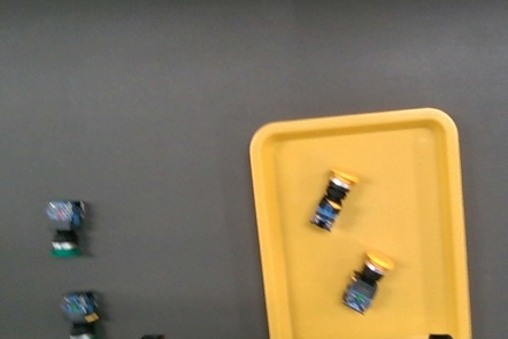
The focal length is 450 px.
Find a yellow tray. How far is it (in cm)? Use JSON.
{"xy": [402, 209], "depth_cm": 59.8}
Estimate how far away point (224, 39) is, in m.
0.60
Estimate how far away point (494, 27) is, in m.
0.57
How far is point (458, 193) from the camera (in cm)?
57.5
